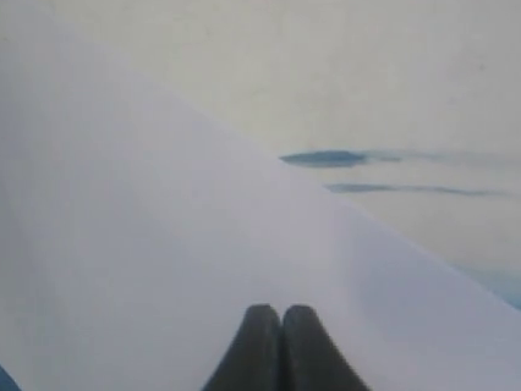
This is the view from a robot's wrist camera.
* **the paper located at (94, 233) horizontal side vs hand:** Left
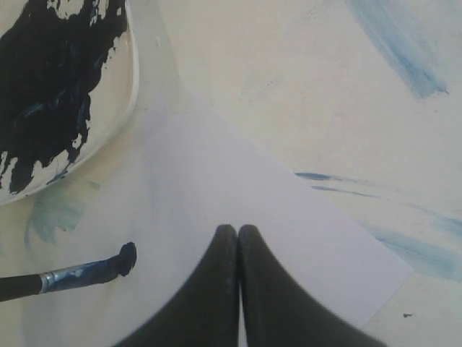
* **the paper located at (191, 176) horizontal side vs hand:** Left
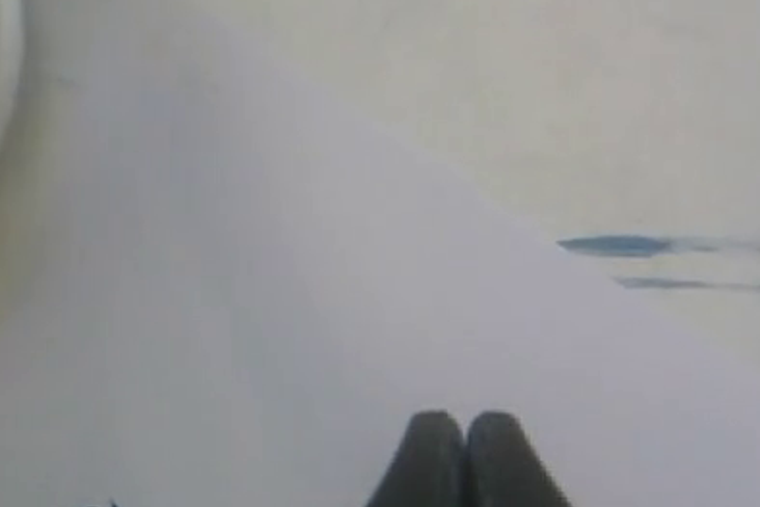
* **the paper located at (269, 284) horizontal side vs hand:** Left
